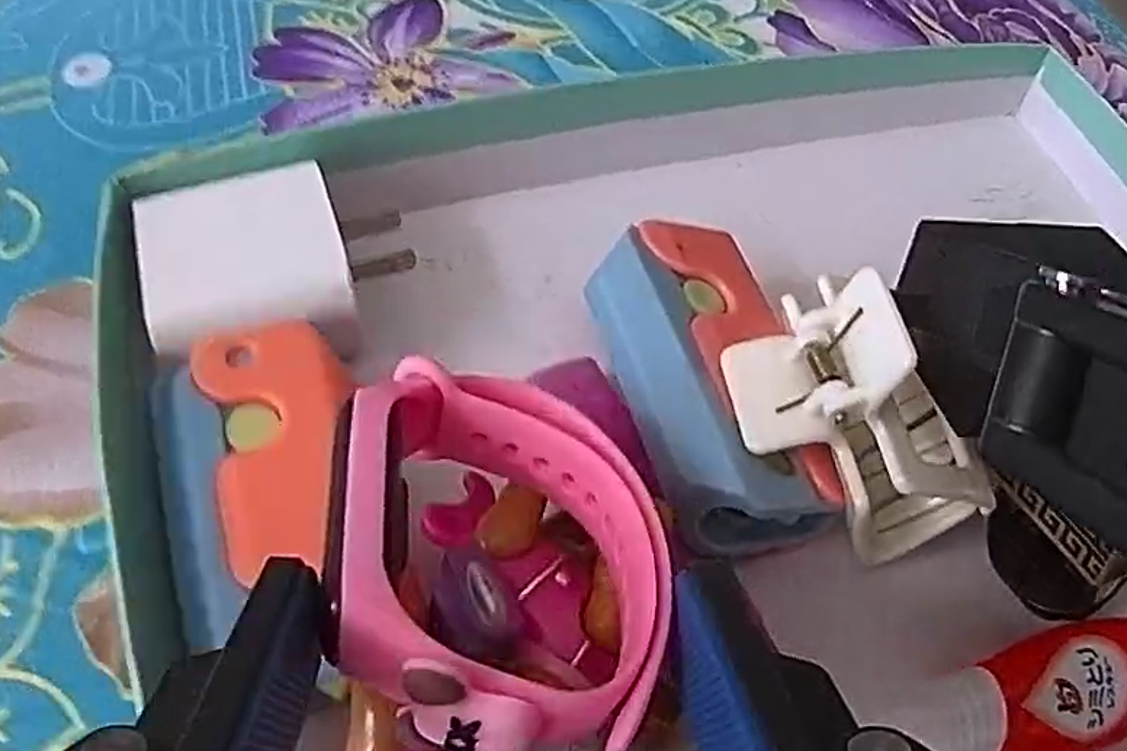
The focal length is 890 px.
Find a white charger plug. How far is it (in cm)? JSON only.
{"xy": [253, 253], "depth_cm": 17.2}
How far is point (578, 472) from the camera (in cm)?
13.4
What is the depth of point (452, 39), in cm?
25.4
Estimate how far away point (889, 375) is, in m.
0.140
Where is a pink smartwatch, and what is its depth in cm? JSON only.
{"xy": [514, 529], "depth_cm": 13.8}
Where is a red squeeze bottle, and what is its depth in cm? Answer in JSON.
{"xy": [1081, 696], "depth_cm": 13.2}
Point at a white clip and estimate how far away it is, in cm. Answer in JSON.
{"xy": [848, 398], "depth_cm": 14.3}
